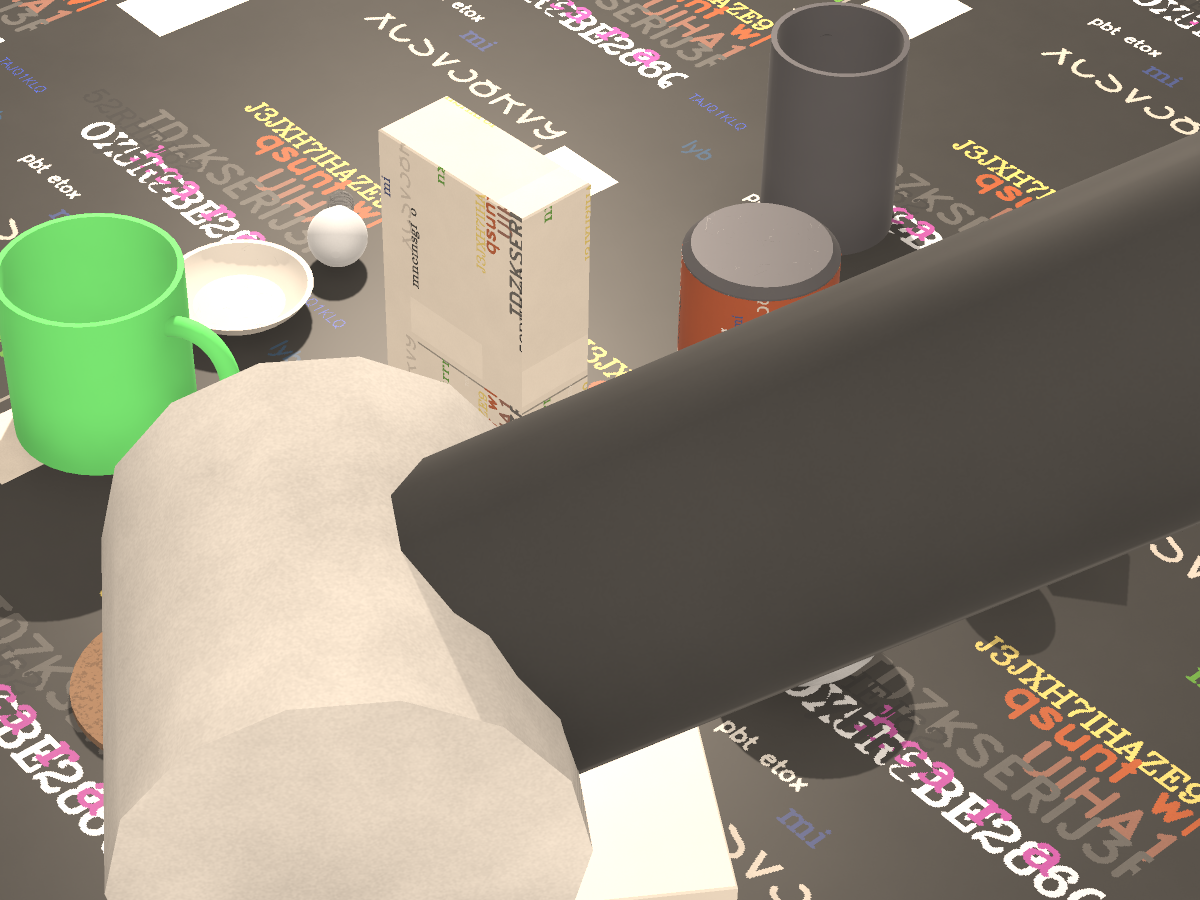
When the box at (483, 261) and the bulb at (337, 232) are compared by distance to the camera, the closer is the box.
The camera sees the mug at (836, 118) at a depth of 1.42 m.
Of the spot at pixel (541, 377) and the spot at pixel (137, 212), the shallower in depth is the spot at pixel (541, 377).
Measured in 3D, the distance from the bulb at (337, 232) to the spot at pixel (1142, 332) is 0.94 m.
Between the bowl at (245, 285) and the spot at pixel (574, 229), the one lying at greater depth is the bowl at (245, 285).
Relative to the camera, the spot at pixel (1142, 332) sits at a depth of 0.53 m.
